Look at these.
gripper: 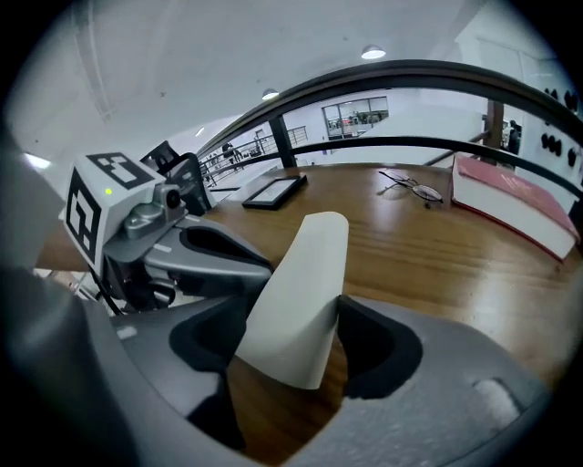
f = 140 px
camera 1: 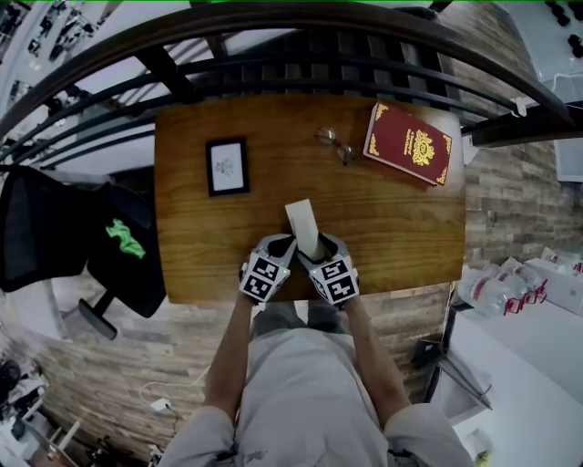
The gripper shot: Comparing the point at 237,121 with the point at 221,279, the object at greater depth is the point at 237,121.
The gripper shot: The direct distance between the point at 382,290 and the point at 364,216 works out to 0.11 metres.
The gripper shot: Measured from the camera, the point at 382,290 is 0.11 metres away.
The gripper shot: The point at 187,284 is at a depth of 0.08 metres.
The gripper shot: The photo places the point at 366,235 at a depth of 0.16 metres.
